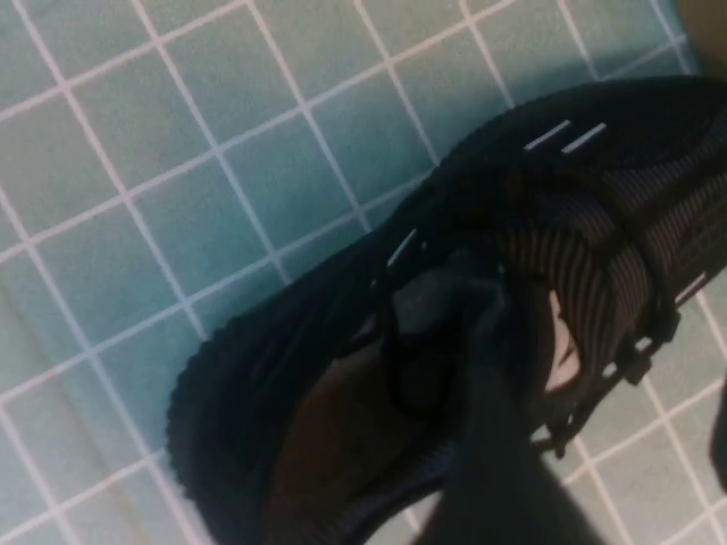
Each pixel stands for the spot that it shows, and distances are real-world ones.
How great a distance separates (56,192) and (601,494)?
0.864 ft

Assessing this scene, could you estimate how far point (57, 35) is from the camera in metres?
0.27

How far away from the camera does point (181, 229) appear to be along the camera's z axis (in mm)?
280

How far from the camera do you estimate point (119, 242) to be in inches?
10.87

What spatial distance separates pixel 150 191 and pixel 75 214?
30mm

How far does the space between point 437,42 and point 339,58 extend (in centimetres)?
4.3

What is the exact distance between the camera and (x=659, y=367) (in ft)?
1.03

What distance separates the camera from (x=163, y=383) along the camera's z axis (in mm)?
278

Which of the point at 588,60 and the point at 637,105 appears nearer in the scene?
the point at 637,105

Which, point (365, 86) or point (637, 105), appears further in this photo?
point (365, 86)

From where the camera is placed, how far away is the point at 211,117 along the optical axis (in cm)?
28.2

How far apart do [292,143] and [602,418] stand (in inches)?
7.15

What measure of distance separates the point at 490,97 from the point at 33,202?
0.631 feet

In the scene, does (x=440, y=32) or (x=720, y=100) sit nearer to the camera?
(x=720, y=100)

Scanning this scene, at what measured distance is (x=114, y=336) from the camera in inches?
10.85

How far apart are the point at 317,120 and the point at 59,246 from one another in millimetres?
115

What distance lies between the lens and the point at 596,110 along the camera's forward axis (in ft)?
0.84

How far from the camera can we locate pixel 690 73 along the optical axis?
313mm

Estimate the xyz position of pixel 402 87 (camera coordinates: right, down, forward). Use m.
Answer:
(0.018, -0.085, 0.294)

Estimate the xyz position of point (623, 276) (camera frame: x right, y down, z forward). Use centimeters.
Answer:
(8.5, -0.3, 22.5)

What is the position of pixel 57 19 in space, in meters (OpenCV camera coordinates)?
(-0.119, -0.105, 0.273)
